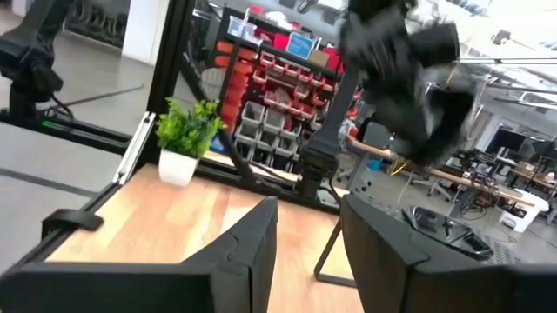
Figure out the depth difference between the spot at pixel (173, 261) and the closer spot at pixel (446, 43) Approx. 102 millimeters.
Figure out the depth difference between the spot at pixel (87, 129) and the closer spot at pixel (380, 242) Approx. 520 millimeters.
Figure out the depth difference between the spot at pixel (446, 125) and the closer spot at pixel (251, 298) Approx. 210 millimeters.
